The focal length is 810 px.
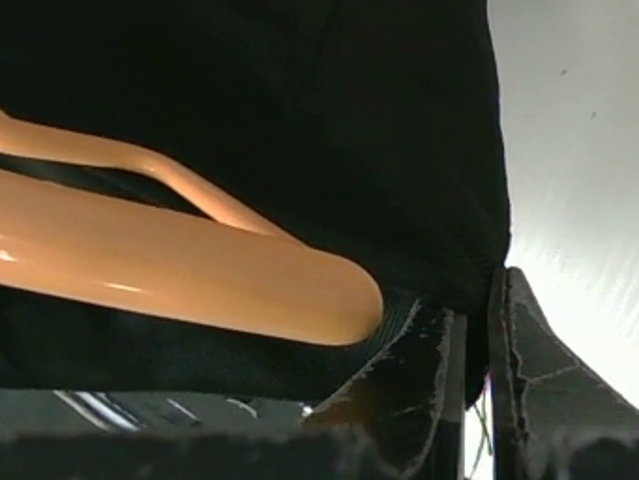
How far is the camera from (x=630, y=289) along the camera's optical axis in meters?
0.297

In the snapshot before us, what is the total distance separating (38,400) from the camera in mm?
475

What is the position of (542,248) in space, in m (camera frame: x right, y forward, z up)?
(0.089, 0.315, -0.004)

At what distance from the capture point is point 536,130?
1.019 feet

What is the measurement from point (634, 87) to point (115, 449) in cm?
28.8

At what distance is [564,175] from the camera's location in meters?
0.306

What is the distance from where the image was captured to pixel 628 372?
30.1cm

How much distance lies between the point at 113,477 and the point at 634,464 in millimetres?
22

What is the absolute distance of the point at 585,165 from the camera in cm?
30.1

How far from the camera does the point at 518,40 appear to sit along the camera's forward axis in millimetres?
310

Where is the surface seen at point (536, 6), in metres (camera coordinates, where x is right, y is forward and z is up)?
(0.085, 0.305, 0.092)

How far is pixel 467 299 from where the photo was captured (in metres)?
0.121

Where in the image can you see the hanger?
(36, 229)
